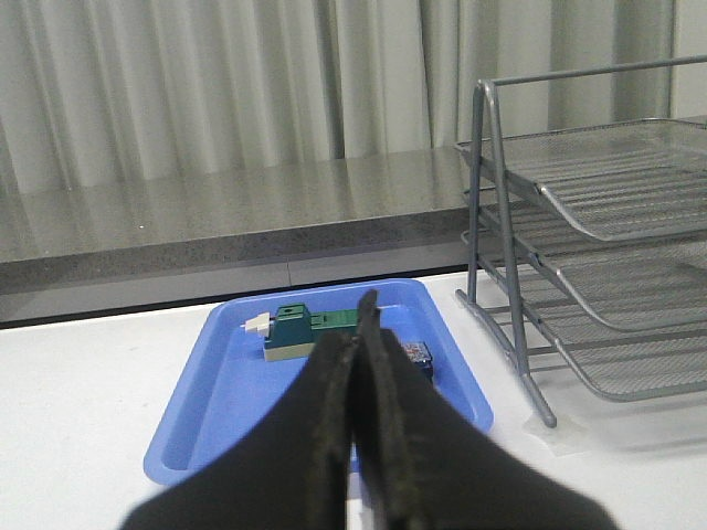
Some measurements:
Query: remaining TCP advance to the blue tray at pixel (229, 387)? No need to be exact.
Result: 0.34 m.
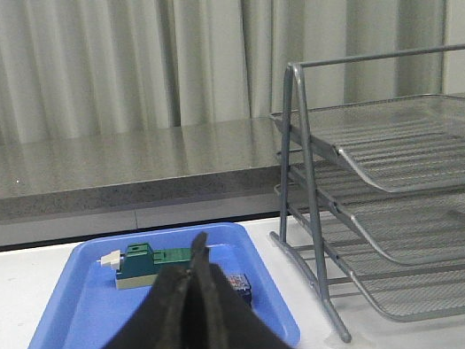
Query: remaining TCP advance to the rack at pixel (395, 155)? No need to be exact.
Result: 0.37 m.
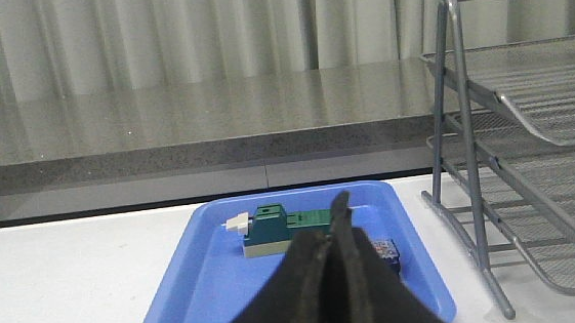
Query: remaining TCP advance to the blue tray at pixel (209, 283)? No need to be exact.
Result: 0.34 m.
